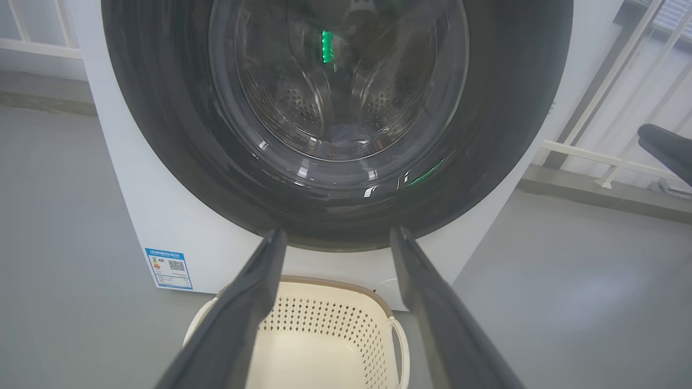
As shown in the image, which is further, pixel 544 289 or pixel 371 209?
pixel 544 289

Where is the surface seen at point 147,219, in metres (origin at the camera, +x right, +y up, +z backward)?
(-0.310, -0.046, -0.400)

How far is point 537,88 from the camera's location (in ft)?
0.882

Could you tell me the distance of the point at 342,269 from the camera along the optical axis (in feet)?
1.567

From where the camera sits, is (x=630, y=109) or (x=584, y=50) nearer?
(x=584, y=50)

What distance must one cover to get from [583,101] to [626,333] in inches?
41.21

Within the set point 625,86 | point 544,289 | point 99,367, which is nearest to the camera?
point 99,367

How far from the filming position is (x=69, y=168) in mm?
686

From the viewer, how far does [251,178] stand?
0.346 metres

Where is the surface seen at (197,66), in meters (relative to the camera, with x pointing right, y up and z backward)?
(-0.167, 0.139, -0.287)

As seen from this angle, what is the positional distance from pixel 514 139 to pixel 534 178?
1.208 meters

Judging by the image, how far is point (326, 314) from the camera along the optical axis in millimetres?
477

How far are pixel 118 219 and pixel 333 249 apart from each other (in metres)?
0.584

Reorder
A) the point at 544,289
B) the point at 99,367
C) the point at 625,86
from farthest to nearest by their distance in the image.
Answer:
the point at 625,86, the point at 544,289, the point at 99,367

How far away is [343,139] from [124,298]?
1.701 ft

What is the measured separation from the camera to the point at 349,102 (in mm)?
359

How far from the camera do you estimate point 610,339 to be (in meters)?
0.612

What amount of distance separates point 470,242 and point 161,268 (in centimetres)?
55.2

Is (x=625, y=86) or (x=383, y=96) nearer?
(x=383, y=96)

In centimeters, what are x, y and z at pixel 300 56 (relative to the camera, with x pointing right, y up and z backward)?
(-5.7, 16.6, -32.4)

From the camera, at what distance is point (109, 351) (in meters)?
0.406

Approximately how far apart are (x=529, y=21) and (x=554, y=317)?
721 mm

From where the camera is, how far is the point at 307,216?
0.370 metres
